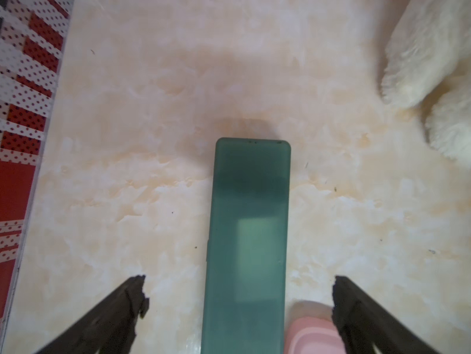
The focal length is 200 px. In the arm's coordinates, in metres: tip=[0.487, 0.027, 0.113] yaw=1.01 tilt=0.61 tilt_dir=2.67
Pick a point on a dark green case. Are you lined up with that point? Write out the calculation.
Dark green case: pixel (248, 214)
Where the gripper would land if lowered straight down: (241, 250)
Offset right in the image ~ 0.006 m
Offset up in the image ~ 0.028 m
Image right, in the arm's axes = (cos(yaw), sin(yaw)) = (cos(1.01), sin(1.01)) = (0.532, 0.847)
Image up, in the arm's axes = (-sin(yaw), cos(yaw)) = (-0.847, 0.532)
Move = offset right * image right + offset up * image up = 0.006 * (0.532, 0.847) + 0.028 * (-0.847, 0.532) = (-0.021, 0.020) m
New position = tip + move = (0.487, 0.027) + (-0.021, 0.020) = (0.466, 0.047) m
Distance to move = sqrt((-0.021)**2 + 0.020**2) = 0.029 m
Lined up (within 0.02 m)? 0.029 >= 0.02, so no
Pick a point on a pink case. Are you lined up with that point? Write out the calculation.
Pink case: pixel (311, 334)
Where the gripper would land if lowered straight down: (241, 250)
Offset right in the image ~ 0.058 m
Offset up in the image ~ -0.065 m
Image right, in the arm's axes = (cos(yaw), sin(yaw)) = (cos(1.01), sin(1.01)) = (0.532, 0.847)
Image up, in the arm's axes = (-sin(yaw), cos(yaw)) = (-0.847, 0.532)
Move = offset right * image right + offset up * image up = 0.058 * (0.532, 0.847) + (-0.065) * (-0.847, 0.532) = (0.086, 0.015) m
New position = tip + move = (0.487, 0.027) + (0.086, 0.015) = (0.573, 0.042) m
Distance to move = sqrt(0.086**2 + 0.015**2) = 0.087 m
Lined up (within 0.02 m)? 0.087 >= 0.02, so no
